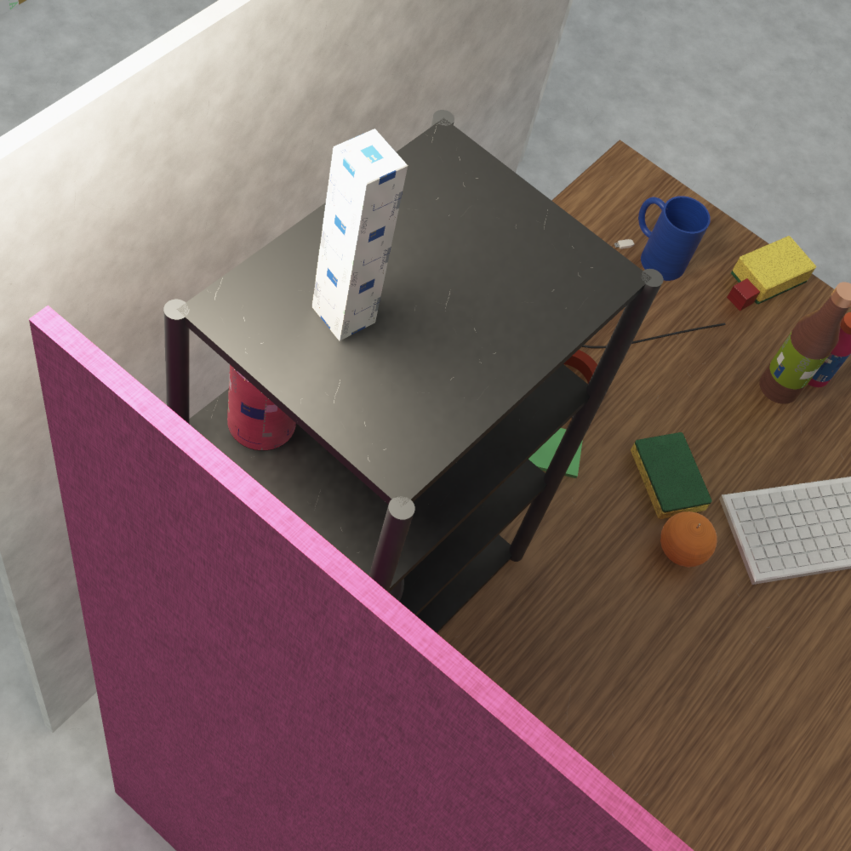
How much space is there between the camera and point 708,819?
1.52 m

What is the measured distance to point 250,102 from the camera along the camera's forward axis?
1.41m

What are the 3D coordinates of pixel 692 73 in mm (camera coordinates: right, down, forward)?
(709, -935, 3398)

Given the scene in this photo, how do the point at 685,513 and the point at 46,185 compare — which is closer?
the point at 46,185

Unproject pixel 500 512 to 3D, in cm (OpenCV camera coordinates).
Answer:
(8.6, 9.9, 145.5)

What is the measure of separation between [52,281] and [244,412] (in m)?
0.30

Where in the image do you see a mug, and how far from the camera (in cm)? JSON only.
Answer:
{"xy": [673, 235], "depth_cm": 186.1}

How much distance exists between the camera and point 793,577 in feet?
5.58

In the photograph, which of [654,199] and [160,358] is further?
[654,199]

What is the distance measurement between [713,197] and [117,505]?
231.1 cm

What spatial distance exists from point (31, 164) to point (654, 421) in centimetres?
96.1

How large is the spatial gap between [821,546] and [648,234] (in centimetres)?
54.4

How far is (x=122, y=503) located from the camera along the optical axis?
1.17m

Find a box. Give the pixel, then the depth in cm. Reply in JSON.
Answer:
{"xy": [357, 232], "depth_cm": 95.6}

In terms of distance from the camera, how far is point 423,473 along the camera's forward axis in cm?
102.2

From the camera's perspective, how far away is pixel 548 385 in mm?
1322

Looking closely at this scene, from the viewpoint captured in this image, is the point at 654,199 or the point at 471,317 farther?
the point at 654,199

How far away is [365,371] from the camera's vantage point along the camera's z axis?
1065 mm

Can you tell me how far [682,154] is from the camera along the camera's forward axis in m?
3.23
